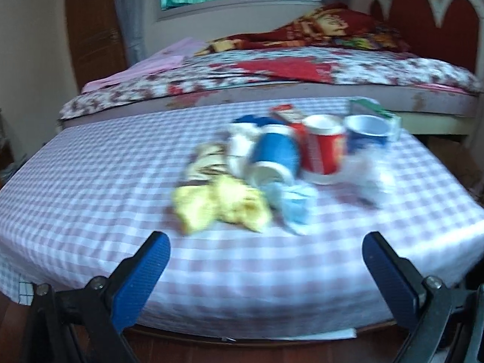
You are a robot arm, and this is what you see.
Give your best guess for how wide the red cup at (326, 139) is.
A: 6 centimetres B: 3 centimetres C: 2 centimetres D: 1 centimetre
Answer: A
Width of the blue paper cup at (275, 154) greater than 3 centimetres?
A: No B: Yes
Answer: B
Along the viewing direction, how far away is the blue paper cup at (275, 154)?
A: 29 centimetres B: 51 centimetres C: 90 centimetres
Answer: A
